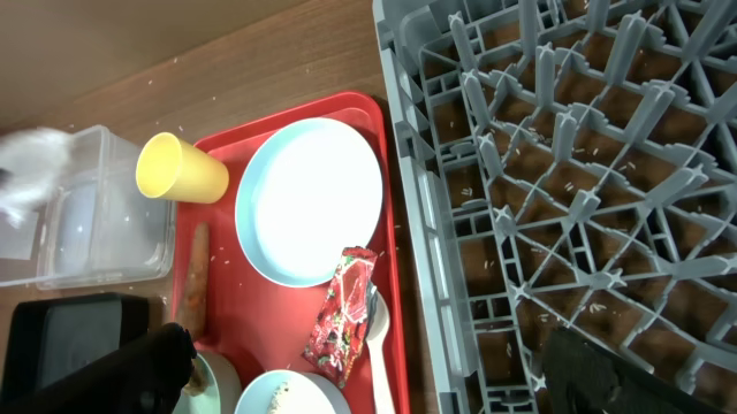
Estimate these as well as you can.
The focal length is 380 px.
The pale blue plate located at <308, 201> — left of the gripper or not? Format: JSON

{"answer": true}

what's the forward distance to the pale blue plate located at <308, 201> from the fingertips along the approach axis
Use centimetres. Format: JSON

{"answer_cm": 31.0}

